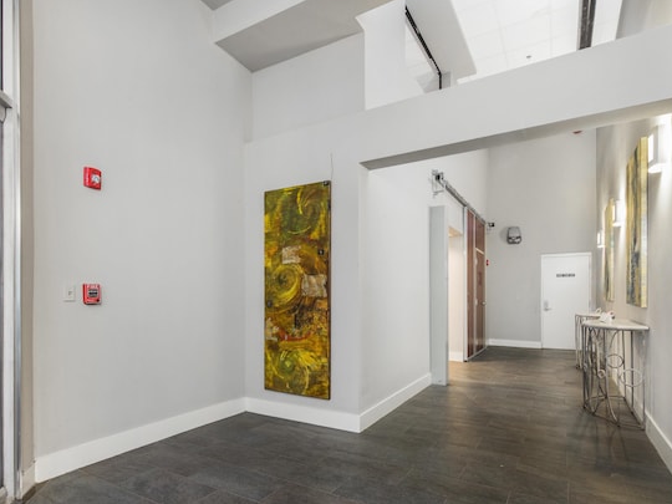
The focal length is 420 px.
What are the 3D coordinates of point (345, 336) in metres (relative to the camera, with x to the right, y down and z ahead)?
(0.08, 0.74, 3.71)

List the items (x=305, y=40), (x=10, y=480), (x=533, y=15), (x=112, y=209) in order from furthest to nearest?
1. (x=533, y=15)
2. (x=305, y=40)
3. (x=112, y=209)
4. (x=10, y=480)

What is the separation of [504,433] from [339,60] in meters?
3.69

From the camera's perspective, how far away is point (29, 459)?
256cm

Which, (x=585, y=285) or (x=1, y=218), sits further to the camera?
(x=585, y=285)

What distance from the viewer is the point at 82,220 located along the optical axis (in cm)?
297

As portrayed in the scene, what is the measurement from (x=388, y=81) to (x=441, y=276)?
2544 millimetres

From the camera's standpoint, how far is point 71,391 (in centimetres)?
283

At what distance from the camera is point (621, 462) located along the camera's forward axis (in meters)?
3.05

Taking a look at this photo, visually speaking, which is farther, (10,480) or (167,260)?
(167,260)

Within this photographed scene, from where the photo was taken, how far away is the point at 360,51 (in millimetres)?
3943

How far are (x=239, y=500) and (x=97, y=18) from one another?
3480mm

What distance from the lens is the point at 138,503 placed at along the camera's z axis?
240 centimetres

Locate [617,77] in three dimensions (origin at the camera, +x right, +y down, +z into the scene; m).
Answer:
(1.73, -1.07, 2.64)

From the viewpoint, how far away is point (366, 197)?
3836 millimetres

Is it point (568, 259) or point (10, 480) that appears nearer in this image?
point (10, 480)

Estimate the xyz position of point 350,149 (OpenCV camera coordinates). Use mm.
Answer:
(125, -900, 3743)

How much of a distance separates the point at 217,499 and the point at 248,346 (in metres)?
1.89

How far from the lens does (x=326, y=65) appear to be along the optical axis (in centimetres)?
410

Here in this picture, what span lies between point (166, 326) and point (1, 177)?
1.60m

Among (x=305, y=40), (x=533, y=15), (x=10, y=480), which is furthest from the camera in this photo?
(x=533, y=15)

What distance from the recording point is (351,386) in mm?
3666

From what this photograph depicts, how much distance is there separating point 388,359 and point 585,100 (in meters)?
2.80
